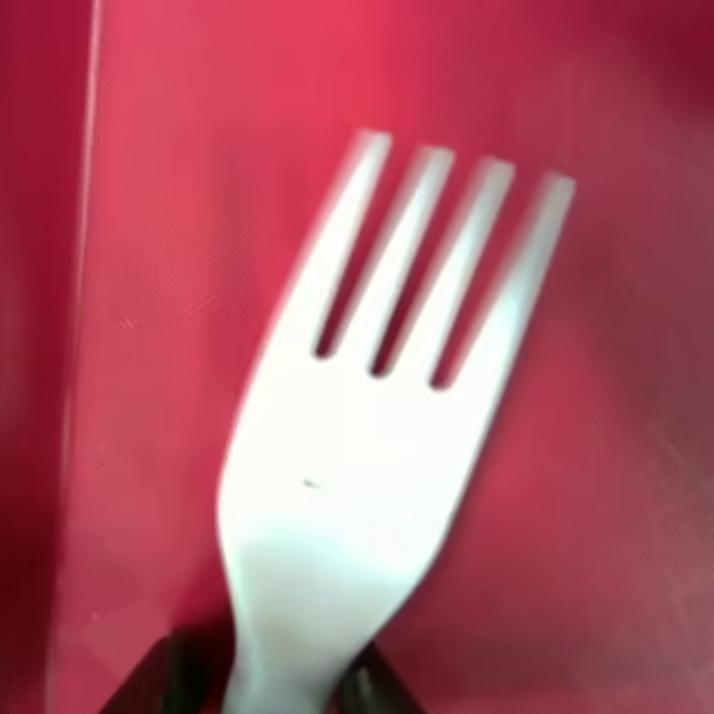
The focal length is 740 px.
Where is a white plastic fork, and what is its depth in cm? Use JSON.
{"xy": [357, 443], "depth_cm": 8.1}
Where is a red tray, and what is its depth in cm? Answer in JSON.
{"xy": [692, 639], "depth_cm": 9.7}
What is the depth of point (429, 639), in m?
0.098
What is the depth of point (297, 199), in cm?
7.7
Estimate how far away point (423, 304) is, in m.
0.078
